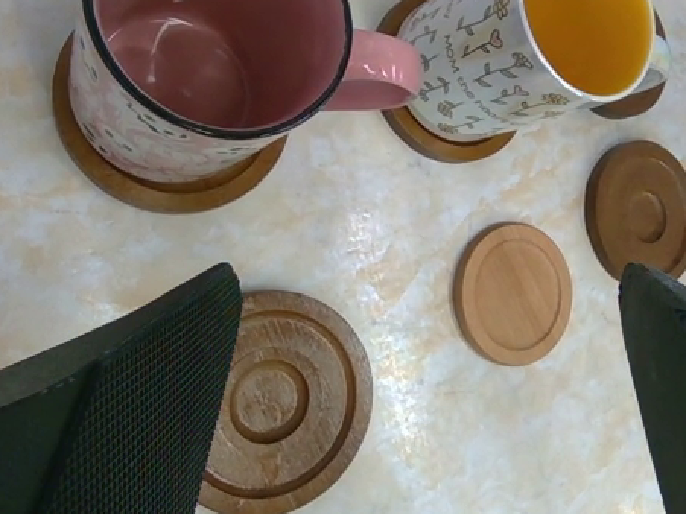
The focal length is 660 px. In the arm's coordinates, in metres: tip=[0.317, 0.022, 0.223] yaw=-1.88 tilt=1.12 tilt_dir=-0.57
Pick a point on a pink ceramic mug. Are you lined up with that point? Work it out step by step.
Pink ceramic mug: pixel (218, 47)
Spot straight below the gripper: (228, 301)
Error right in the image ≈ -0.018 m
Error up in the image ≈ 0.121 m
Image right, in the arm's axes = (cos(yaw), sin(yaw)) = (cos(-1.88), sin(-1.88)) = (-0.304, -0.953)
Image up, in the arm's axes = (-sin(yaw), cos(yaw)) = (0.953, -0.304)
Move = error right * image right + error up * image up = -0.018 * (-0.304, -0.953) + 0.121 * (0.953, -0.304) = (0.121, -0.020) m
New position = tip + move = (0.317, 0.022) + (0.121, -0.020) = (0.438, 0.002) m
Length of the move = sqrt(0.121^2 + (-0.020)^2) = 0.123 m
Lined up (within 0.02 m)? 0.123 >= 0.02, so no
